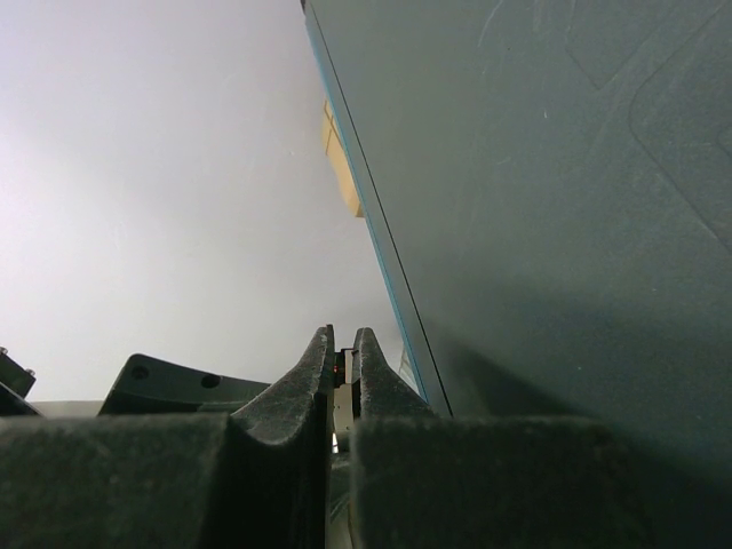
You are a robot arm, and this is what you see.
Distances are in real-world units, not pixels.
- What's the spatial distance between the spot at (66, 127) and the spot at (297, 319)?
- The distance from the spot at (66, 127) to the spot at (297, 319) is 453 mm.
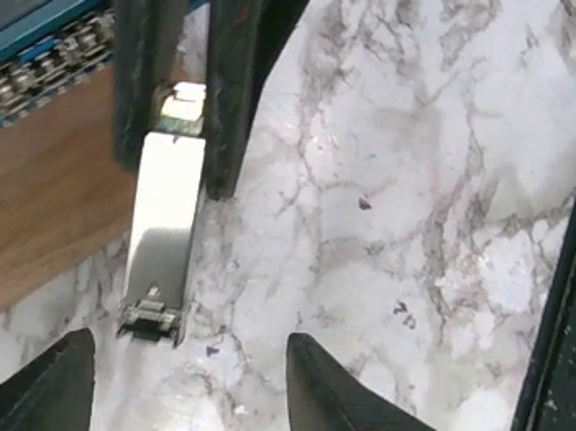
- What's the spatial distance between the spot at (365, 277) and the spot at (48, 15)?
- The distance from the spot at (365, 277) to the spot at (48, 15) is 329 mm.
